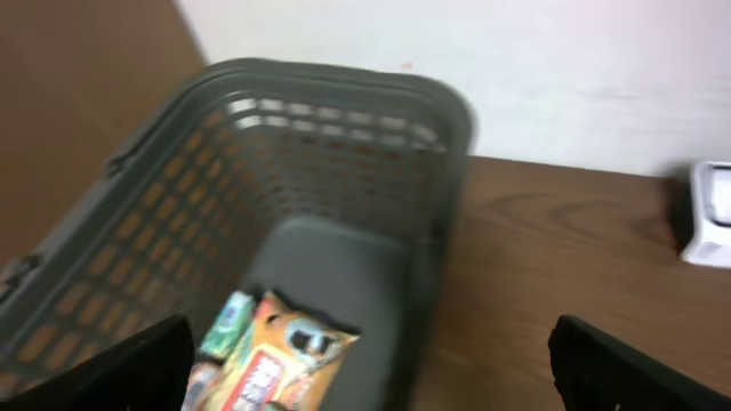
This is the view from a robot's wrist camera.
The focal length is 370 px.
Question: From the camera's view, which side of the gripper is the packet at <282, 364> not on, right or left? Format: JSON
Answer: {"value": "right"}

Question: From the camera's view, does the packet at <282, 364> add to the count of things on the gripper's right side? Format: JSON
Answer: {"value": "no"}

